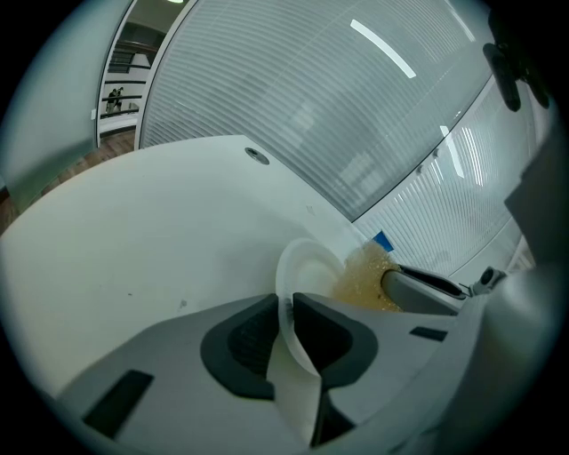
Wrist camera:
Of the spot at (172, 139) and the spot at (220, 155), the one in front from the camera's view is the spot at (220, 155).
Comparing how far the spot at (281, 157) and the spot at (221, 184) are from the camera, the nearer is the spot at (221, 184).
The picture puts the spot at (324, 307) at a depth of 79 millimeters.
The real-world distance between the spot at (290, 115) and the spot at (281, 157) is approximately 134 millimeters.
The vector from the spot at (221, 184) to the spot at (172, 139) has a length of 532 millimeters.
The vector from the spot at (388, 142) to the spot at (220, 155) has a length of 483 millimeters.
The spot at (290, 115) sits 337 millimeters from the camera.
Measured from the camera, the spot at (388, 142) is 326 millimeters away.
